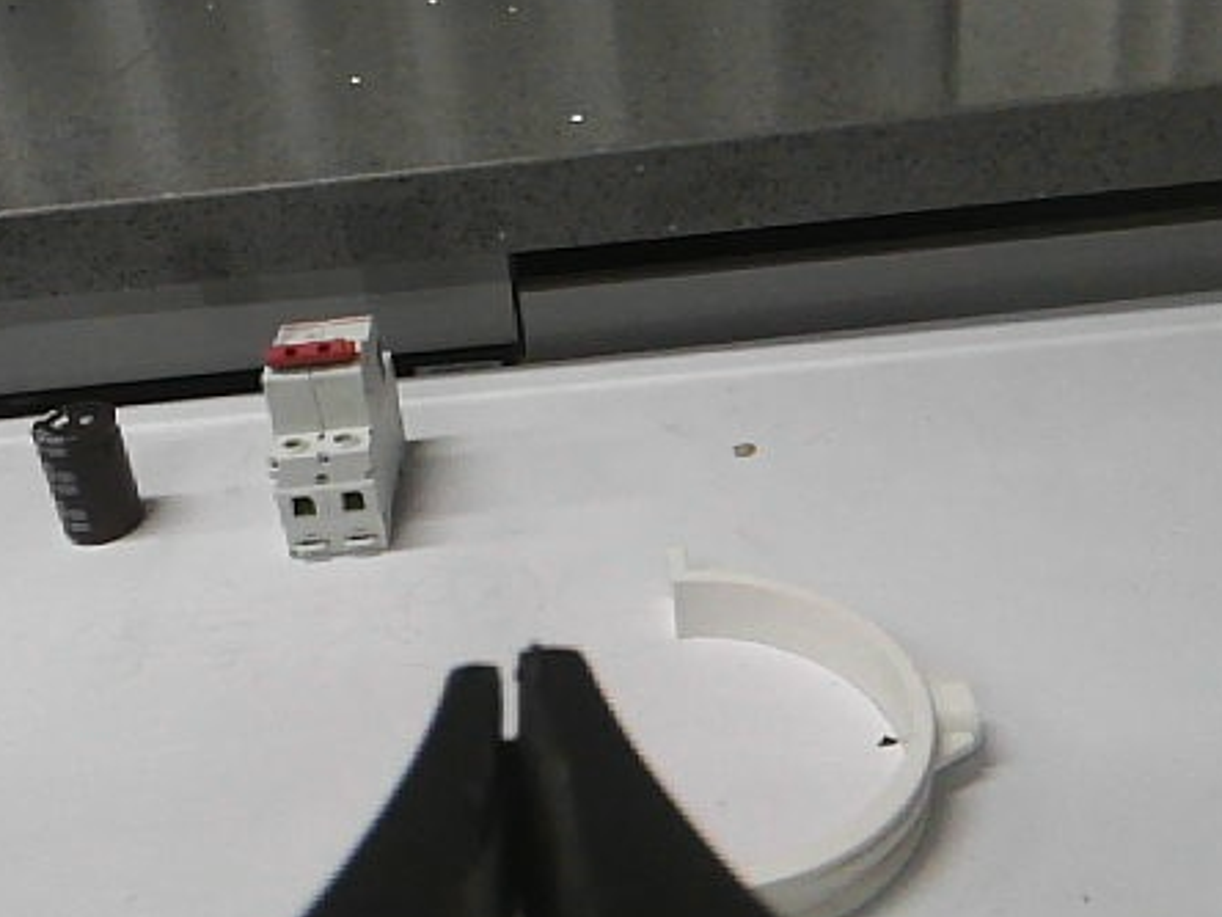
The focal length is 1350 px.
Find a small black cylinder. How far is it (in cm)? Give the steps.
Pixel: (81, 444)
Opposite edges: (68, 405), (108, 542)
Apparent size = √((108 − 68)² + (542 − 405)²) = 143 px
Real size ≈ 5.3 cm
Depth = focal length × real size ÷ apparent size = 1350 × 5.3 ÷ 143 = 50.0 cm
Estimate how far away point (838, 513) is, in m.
0.468
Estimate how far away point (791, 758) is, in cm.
36.7
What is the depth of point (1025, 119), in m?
0.534
